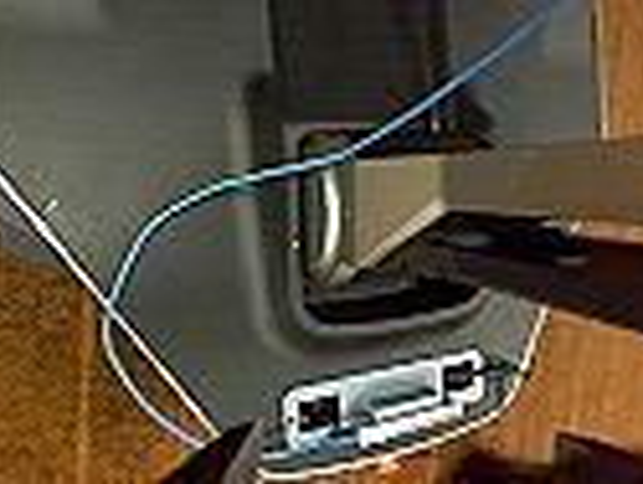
- Find the distance between point (249, 110) and the camera.
- It's about 39.3 cm away.
- Say the depth of point (316, 337).
- It's 42.4 cm away.
- Please report the distance between the lens and point (398, 260).
- Close to 30.8 cm.
- How far does the camera sit from point (146, 100)?
- Depth: 37.1 cm.
- What's the range from the camera to point (316, 290)?
- Close to 48.5 cm.
- Please identify which of point (537, 126) and point (141, 223) is nearest the camera.
- Point (141, 223), it seems.
